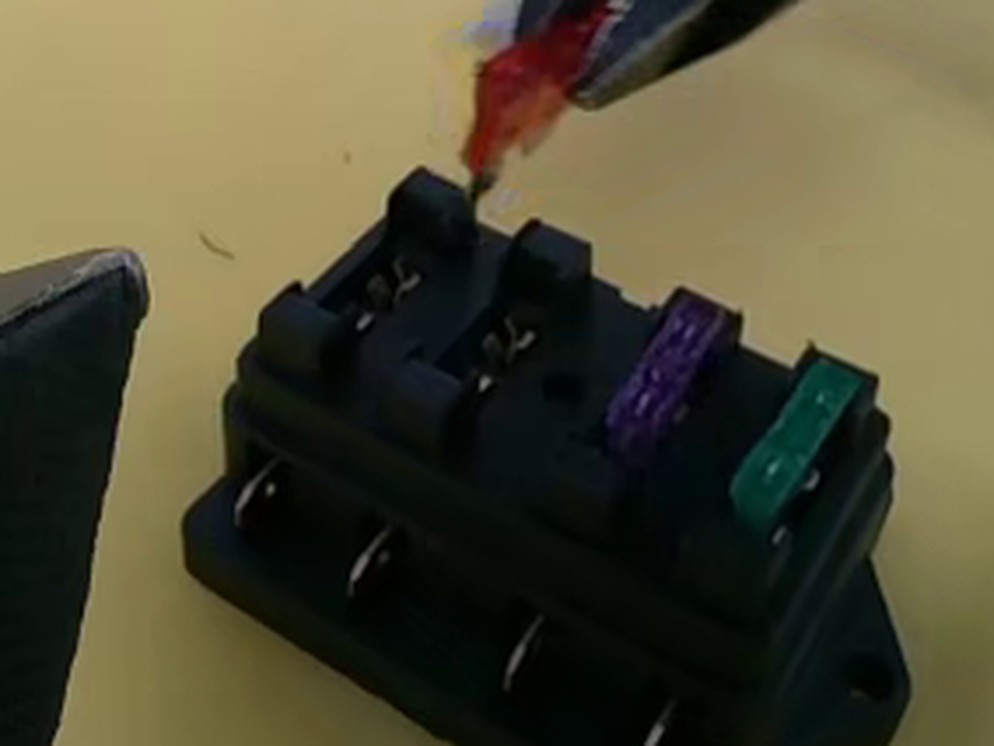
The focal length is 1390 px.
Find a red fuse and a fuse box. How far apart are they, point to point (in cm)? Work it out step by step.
Red fuse: pixel (519, 96), depth ≈ 13.7 cm
Fuse box: pixel (554, 541), depth ≈ 13.0 cm
Offset in the image plane ≈ 4.2 cm
Depth offset = 13.7 − 13.0 = 0.7 cm
Total distance = √(offset in the image plane² + depth offset²) = √(4.2² + 0.7²) = 4.3 cm
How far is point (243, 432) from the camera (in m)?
0.147
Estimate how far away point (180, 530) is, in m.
0.156
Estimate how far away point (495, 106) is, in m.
0.137
